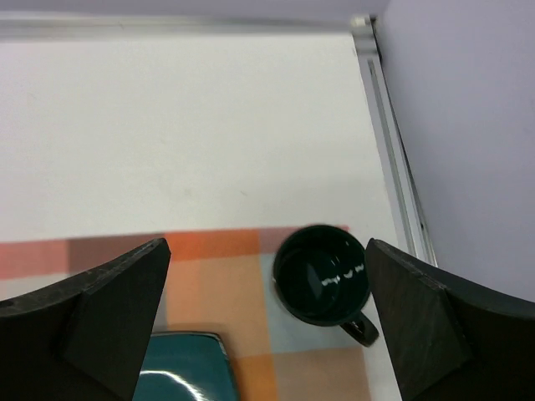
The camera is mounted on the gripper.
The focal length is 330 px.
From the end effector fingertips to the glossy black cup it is 230 millimeters.
